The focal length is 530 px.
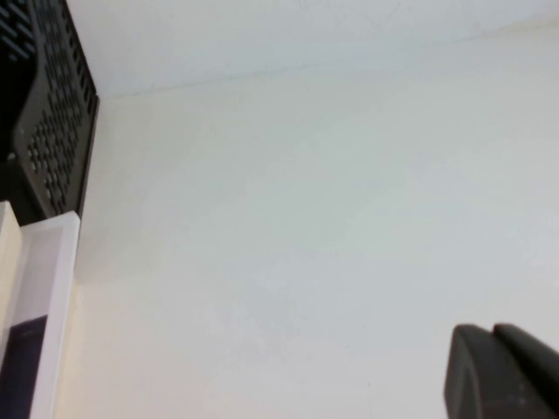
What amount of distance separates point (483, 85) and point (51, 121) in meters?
0.381

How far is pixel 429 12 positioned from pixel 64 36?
14.39 inches

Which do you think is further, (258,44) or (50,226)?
(258,44)

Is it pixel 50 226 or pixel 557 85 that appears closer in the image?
pixel 50 226

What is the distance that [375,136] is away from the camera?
456mm

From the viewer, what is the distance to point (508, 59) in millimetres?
541

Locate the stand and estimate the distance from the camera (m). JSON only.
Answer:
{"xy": [52, 122], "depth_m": 0.383}

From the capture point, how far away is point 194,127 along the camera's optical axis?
0.492 m

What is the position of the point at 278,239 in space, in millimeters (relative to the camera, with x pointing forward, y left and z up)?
(368, 0, -13)

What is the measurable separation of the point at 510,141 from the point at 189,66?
31.9 centimetres

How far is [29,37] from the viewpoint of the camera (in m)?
0.498

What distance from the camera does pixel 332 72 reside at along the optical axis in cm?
55.4

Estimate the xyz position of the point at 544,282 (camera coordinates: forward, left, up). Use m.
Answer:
(0.319, -0.159, -0.037)

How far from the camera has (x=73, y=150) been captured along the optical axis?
42.3 cm

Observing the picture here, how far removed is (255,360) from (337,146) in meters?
0.218

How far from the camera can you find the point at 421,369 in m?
0.282

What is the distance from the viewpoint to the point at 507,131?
1.457 ft

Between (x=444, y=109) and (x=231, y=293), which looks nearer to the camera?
(x=231, y=293)
